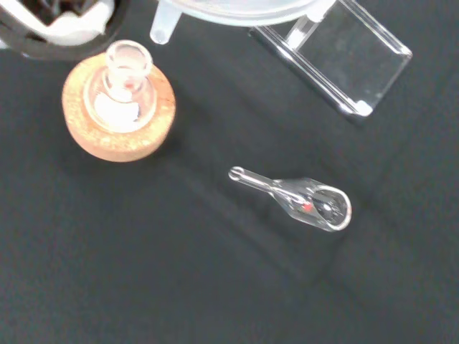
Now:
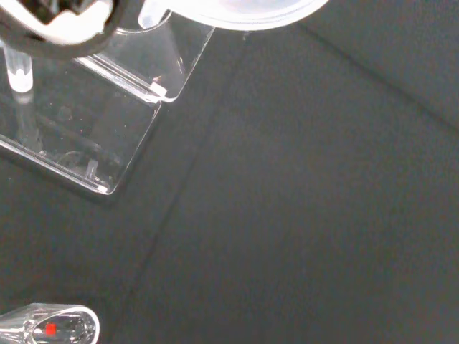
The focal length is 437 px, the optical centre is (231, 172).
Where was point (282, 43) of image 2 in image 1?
out of view
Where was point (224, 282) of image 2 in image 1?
[442, 218]
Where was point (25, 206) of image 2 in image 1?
[302, 107]
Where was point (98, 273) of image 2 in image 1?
[346, 176]
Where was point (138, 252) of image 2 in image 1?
[378, 170]
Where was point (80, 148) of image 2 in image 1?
[345, 75]
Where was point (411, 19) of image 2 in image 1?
out of view
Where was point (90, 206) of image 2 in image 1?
[347, 121]
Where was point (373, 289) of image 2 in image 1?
out of view
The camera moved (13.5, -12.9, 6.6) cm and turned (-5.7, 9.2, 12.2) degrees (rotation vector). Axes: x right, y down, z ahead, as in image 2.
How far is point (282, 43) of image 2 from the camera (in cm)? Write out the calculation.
Match in image 1: out of view, so can't triangulate
Estimated depth ≈ 45.0 cm
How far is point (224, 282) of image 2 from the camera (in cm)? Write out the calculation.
Match in image 1: (442, 218)
Lens distortion: small
Corrected for the turn = (442, 218) rotated by (5.7, -9.2, -12.2) degrees = (361, 138)
Parallax in y = 138 - 282 = -144 px
Pixels from centre = 138 - 172 = -34 px
Depth = (focal length × move down - pixels from centre × move ahead) / parallax = (437 × (-12.9) - (-34) × 6.6) / (-144) = (-5637.3 - (-224.4)) / (-144) = -5412.9 / (-144) = 37.6 cm
